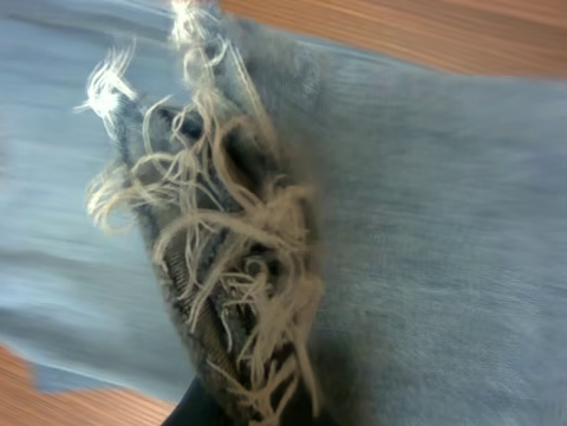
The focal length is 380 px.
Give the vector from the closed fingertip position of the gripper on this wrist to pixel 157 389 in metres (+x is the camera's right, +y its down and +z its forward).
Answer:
(-0.076, 0.084, 0.156)

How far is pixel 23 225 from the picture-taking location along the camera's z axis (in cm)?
24.9

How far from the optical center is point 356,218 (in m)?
0.18

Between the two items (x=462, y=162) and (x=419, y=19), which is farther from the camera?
(x=419, y=19)

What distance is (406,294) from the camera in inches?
7.15

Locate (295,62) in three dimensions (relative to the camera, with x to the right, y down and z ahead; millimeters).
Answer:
(6, -72, 185)

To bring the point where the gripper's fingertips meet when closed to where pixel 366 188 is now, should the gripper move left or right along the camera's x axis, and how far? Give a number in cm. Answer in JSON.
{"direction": "right", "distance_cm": 4.7}

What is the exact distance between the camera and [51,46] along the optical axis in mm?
239

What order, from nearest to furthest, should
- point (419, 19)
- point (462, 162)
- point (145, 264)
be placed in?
point (462, 162)
point (419, 19)
point (145, 264)

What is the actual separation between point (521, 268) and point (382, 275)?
2.39 inches

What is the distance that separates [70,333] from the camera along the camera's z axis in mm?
253

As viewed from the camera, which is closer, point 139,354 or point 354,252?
point 354,252

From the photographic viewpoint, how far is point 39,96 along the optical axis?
242 millimetres

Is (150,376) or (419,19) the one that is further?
(150,376)

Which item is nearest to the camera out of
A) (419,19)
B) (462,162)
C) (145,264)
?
(462,162)

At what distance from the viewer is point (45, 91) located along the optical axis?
0.24 meters

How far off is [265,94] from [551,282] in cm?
15.5

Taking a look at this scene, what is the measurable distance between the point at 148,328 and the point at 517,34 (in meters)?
0.28

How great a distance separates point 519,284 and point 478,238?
27 mm

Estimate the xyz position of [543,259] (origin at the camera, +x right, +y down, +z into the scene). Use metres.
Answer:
(0.115, 0.021, 0.179)

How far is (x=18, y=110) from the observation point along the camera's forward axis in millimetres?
244

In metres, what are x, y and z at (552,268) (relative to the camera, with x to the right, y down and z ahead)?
(0.119, 0.024, 0.179)

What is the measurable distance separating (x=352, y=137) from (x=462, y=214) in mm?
60

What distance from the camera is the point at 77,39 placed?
23.8cm

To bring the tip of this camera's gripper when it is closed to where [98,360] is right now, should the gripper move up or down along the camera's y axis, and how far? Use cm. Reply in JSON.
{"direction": "down", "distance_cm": 6.7}

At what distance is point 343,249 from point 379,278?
22mm

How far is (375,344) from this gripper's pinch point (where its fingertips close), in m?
0.10
